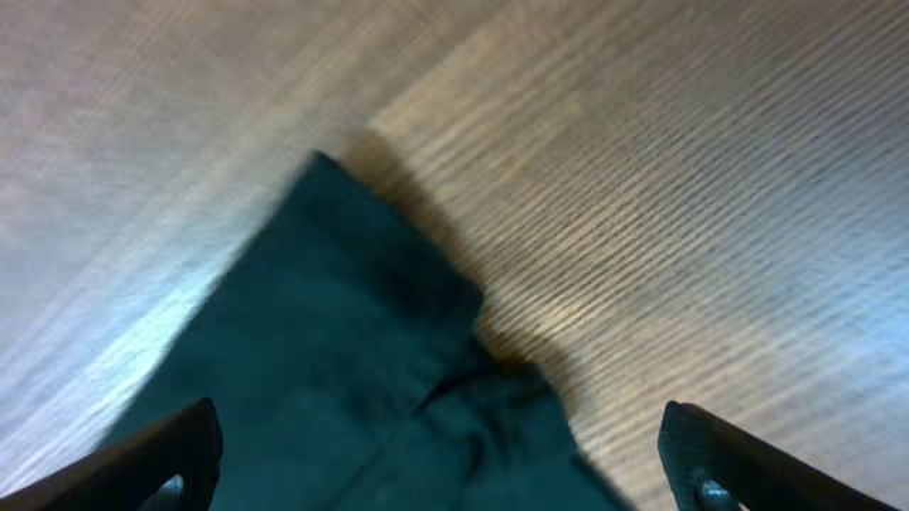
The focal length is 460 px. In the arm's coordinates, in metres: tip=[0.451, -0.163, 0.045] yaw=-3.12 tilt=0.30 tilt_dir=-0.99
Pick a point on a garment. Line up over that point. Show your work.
Garment: at (377, 416)
Where the gripper would land: (476, 340)
Gap right in the image ≈ -0.033 m
Gap up in the image ≈ -0.029 m
Image right, in the arm's axes = (cos(yaw), sin(yaw)) = (cos(-3.12), sin(-3.12)) = (-1.000, -0.022)
Image up, in the arm's axes = (-sin(yaw), cos(yaw)) = (0.022, -1.000)
Move = gap right · image right + gap up · image up = -0.033 · (-1.000, -0.022) + (-0.029) · (0.022, -1.000) = (0.032, 0.030) m
Target = tip + move = (0.451, -0.163) + (0.032, 0.030) = (0.483, -0.133) m
Length of the move = √(0.032² + 0.030²) = 0.044 m
Lined up already (within 0.02 m)? 0.044 ≥ 0.02, so no
